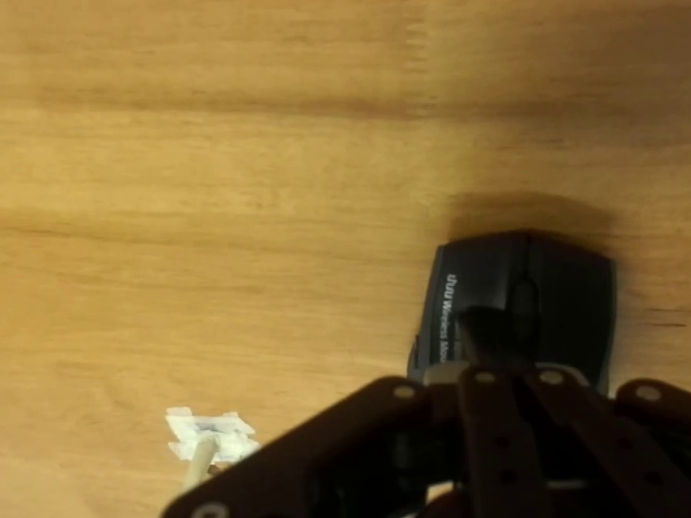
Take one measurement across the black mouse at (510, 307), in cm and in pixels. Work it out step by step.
Physical size ≈ 5.6 cm
Opposite edges: (424, 301), (616, 315)
Size in pixels = √((616 - 424)² + (315 - 301)²) = 193 px
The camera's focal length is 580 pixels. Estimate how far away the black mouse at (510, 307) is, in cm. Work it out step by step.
Distance from the camera = focal length × physical size / size in pixels = 580 × 5.6 / 193 = 16.8 cm
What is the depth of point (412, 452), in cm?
12.1
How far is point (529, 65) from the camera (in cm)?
15.4
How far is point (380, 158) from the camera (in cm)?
17.6
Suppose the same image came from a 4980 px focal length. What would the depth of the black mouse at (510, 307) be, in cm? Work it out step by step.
Distance from the camera = focal length × physical size / size in pixels = 4980 × 5.6 / 193 = 144.5 cm
